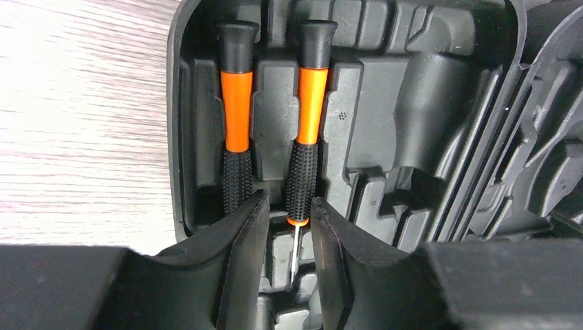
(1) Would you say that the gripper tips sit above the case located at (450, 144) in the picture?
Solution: No
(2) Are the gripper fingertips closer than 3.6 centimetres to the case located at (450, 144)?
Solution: No
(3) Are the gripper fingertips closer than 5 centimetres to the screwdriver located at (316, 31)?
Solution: No
